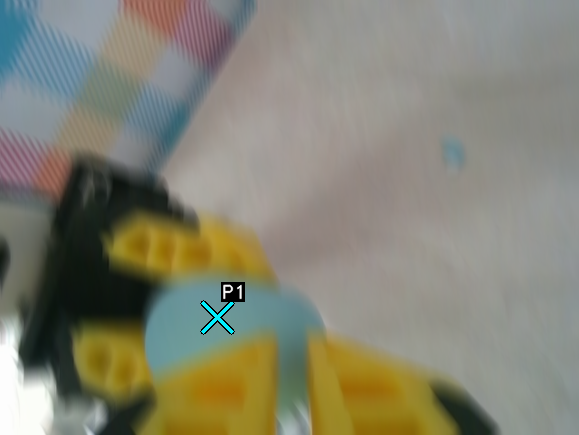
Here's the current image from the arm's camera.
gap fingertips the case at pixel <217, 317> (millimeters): 28
